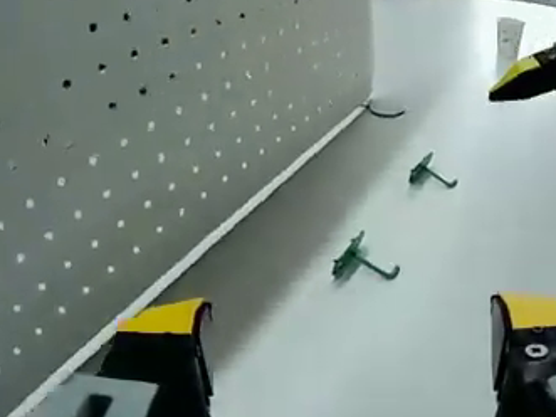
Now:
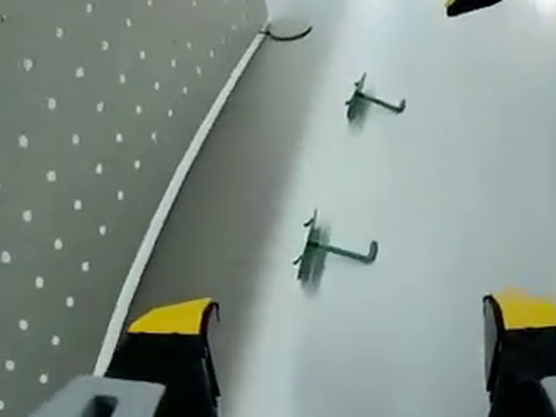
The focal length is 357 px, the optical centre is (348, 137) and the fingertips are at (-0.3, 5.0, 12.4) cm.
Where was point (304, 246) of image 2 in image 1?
[345, 252]
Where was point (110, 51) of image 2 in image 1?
[230, 91]
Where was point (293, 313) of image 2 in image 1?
[320, 302]
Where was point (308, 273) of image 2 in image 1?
[341, 274]
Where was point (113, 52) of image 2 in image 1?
[231, 93]
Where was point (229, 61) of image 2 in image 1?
[329, 119]
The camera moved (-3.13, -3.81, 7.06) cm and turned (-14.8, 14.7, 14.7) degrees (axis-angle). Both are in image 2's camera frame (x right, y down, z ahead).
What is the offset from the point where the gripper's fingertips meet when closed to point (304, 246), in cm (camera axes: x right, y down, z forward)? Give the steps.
Match in image 1: (345, 252)
Lens distortion: small
Without the rotation = (345, 252) rotated by (14.8, -14.7, -14.7) degrees = (272, 167)
Parallax in y = 167 − 246 = -79 px
Pixels from centre = 167 − 137 = 30 px
Depth = (focal length × move down − pixels from centre × move ahead) ÷ parallax = (357 × (-3.81) − 30 × 7.06) ÷ (-79) = (-1360.17 − 211.8) ÷ (-79) = -1571.97 ÷ (-79) = 19.9 cm
Right of the camera ≈ -2.5 cm
Down from the camera ≈ 6.4 cm
Offset = (right, down, depth) − fingertips = (-2.5, 6.4, 19.9) − (-0.3, 5.0, 12.4) = (-2.2, 1.4, 7.5) cm
If I closed now, would that point be between the fingertips? no
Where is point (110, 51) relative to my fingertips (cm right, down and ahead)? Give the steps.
Match in image 1: (230, 91)
Lens distortion: too large to triangulate
Estimated depth ≈ 17.3 cm
Right of the camera ≈ -14.2 cm
Down from the camera ≈ -5.1 cm
Offset = (right, down, depth) − fingertips = (-14.2, -5.1, 17.3) − (-0.3, 5.0, 12.4) = (-13.9, -10.1, 4.9) cm
If I closed now, would that point be between the fingertips? no
